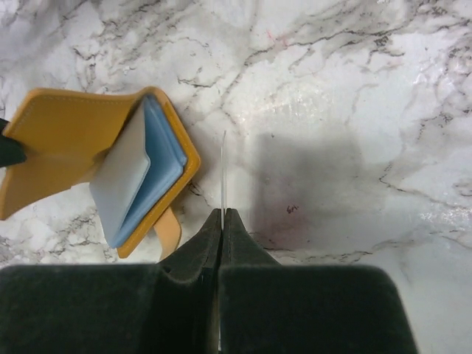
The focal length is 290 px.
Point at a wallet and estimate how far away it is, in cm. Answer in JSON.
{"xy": [125, 144], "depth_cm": 19.1}
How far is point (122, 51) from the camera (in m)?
0.21
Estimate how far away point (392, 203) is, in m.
0.14
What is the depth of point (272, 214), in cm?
17.6
